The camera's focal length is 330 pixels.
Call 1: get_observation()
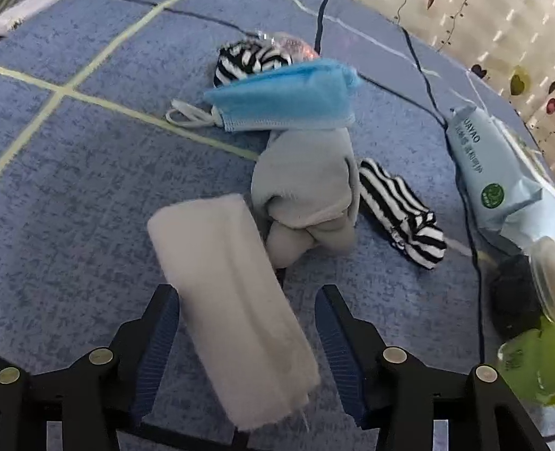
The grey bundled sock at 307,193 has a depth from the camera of 14.7 cm.
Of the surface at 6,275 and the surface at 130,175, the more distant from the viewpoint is the surface at 130,175.
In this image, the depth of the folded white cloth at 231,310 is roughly 12.5 cm.
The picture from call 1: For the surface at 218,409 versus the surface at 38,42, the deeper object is the surface at 38,42.
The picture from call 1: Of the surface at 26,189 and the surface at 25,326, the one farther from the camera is the surface at 26,189.
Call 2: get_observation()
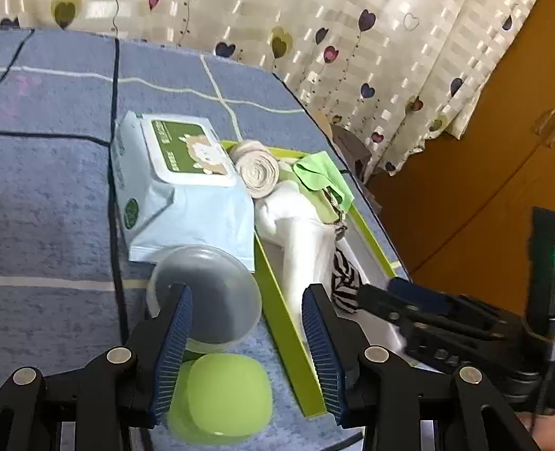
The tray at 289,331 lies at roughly 23.7 cm from the camera.
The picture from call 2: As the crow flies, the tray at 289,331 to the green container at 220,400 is 9.7 cm.
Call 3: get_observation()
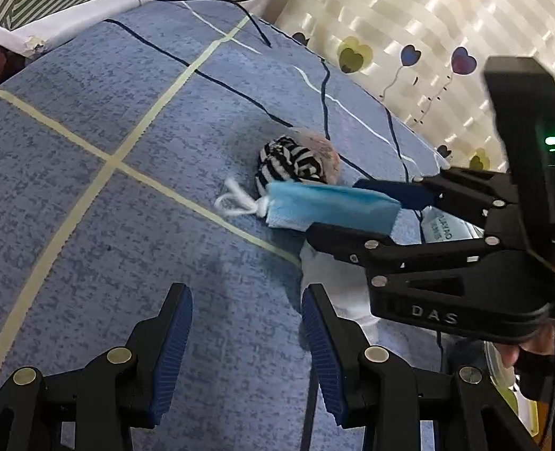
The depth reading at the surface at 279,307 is 19.9 cm.
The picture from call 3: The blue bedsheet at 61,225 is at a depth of 14.1 cm.
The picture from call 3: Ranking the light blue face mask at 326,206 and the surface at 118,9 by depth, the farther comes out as the surface at 118,9.
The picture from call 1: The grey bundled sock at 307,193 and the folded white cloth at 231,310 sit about 6.1 cm from each other.
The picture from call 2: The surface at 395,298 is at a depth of 20.8 cm.
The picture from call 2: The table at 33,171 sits 23.0 cm from the camera.
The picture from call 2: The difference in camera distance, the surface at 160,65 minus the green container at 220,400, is 30.7 cm.
